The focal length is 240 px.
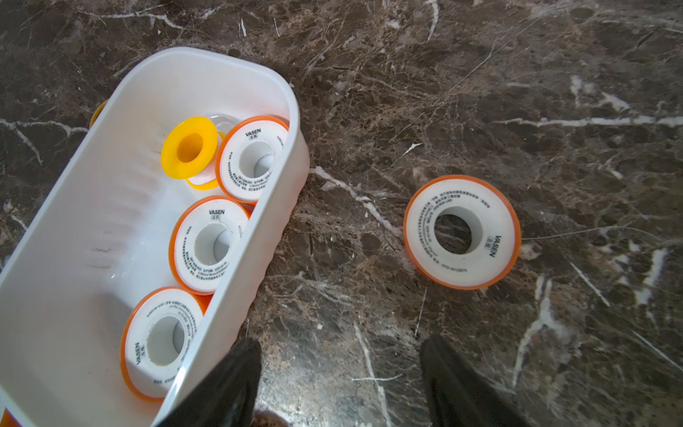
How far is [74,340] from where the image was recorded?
0.614 ft

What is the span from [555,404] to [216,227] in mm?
258

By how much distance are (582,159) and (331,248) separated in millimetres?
200

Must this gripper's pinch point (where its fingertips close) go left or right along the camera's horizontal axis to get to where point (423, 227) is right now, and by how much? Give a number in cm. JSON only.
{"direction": "right", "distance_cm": 5.7}

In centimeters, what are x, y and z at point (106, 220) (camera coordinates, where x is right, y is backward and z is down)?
(-20.1, -20.5, 0.7)

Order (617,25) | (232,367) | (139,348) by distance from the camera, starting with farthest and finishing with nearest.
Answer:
1. (617,25)
2. (139,348)
3. (232,367)

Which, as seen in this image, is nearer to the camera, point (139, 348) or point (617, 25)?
point (139, 348)

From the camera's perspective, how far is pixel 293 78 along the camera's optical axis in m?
0.245

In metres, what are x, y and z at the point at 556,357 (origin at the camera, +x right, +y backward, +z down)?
(0.139, -0.153, 0.087)

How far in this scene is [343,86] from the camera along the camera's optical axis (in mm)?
231

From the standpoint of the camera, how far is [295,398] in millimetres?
174

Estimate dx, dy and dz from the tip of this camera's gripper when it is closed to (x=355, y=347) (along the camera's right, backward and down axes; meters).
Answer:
(0.011, -0.080, 0.042)

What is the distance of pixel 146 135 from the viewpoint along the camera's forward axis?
0.211 metres

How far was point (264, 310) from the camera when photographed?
19.2 cm

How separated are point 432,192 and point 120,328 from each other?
0.922ft

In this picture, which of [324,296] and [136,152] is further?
[136,152]

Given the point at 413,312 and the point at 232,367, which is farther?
the point at 413,312

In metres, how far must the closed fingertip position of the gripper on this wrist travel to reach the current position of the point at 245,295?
0.098

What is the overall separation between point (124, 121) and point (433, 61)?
0.885 ft

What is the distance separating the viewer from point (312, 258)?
196mm

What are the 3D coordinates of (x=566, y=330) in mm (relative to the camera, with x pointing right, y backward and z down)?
(148, -156, 72)

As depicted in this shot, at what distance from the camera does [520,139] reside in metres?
0.190

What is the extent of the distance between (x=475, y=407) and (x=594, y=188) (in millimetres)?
197

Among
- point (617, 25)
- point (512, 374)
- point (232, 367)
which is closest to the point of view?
point (232, 367)

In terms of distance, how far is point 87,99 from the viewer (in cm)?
29.5

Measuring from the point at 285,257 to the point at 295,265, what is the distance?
1.1 centimetres

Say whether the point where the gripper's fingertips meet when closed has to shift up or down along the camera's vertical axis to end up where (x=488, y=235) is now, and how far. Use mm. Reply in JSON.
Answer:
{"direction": "up", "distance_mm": 37}
